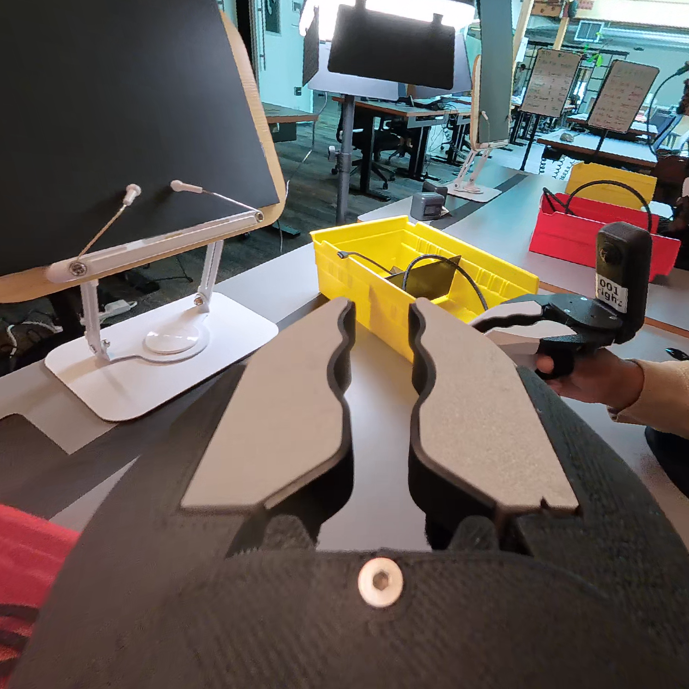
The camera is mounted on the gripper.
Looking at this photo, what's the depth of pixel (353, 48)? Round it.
Around 46 cm.
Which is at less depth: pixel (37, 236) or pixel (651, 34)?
The nearer one is pixel (37, 236).
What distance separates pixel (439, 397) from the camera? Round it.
Maybe 8 cm.
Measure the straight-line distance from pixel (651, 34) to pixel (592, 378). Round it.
I'd say 693 cm.
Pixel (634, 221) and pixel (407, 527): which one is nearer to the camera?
Pixel (407, 527) is in front.
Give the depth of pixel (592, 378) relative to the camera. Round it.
Depth: 35 cm.
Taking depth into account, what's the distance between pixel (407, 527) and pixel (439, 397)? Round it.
The distance is about 29 cm.
